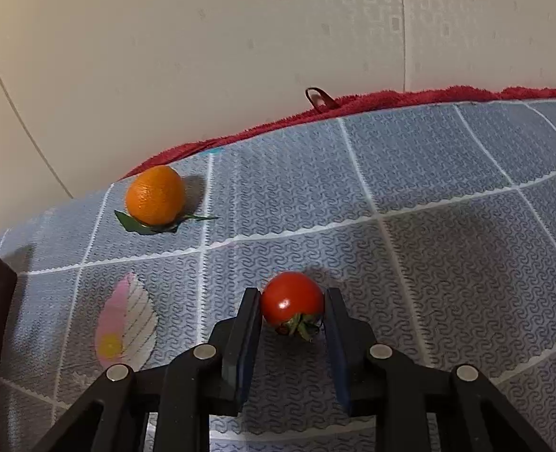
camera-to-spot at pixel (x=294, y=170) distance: 19.7 cm
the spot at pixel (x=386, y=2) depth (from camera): 17.7 cm
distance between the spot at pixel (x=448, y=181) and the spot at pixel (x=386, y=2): 15.9 cm
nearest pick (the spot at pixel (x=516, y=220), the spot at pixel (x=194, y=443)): the spot at pixel (x=194, y=443)
